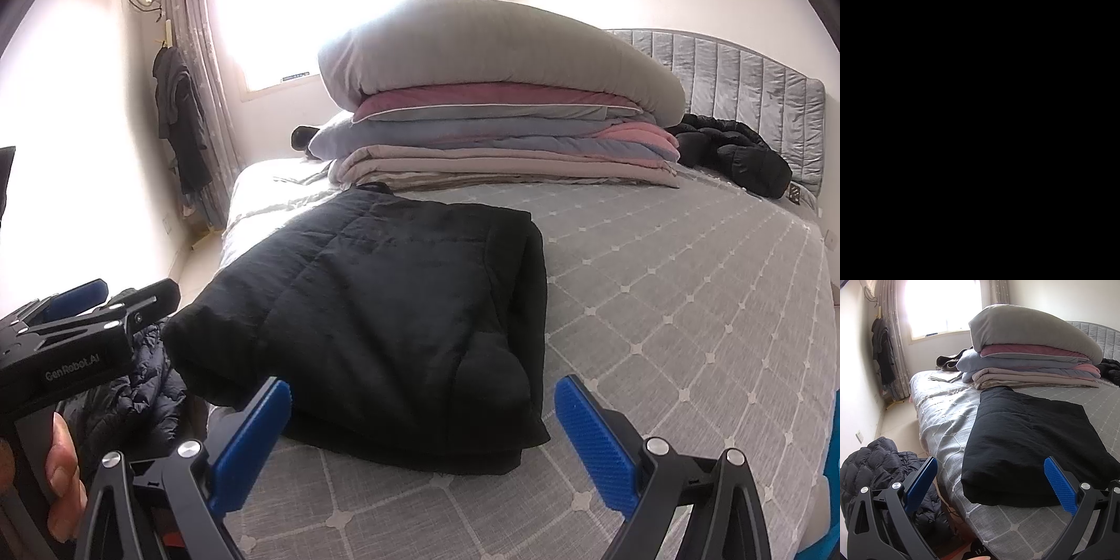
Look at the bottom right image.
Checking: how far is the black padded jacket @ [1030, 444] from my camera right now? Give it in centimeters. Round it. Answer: About 19 cm from the camera.
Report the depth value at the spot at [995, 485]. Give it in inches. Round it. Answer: The spot at [995, 485] sits about 6 in away.
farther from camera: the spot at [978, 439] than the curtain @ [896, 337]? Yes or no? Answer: No
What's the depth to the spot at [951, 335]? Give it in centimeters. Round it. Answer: I'd say 206 cm.
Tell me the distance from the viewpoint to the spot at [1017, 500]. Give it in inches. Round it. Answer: Looks like 7 in.
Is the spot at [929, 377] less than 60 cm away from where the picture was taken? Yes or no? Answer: No
